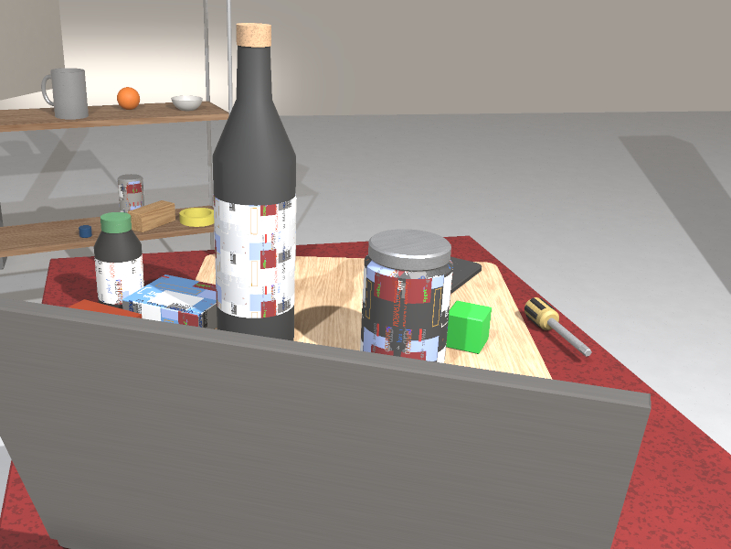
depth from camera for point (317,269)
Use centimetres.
99.4
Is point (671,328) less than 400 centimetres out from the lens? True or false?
True.
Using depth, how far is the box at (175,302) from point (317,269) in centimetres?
22.3
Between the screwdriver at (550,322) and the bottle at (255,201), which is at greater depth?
screwdriver
